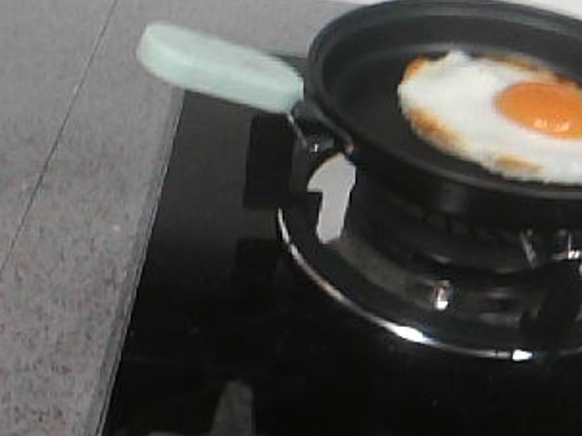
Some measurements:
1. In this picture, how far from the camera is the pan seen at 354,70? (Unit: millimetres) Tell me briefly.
Its depth is about 431 mm.
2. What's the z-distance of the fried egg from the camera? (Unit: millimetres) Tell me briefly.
Looks like 400 mm.
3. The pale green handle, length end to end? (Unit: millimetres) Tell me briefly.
63 mm.
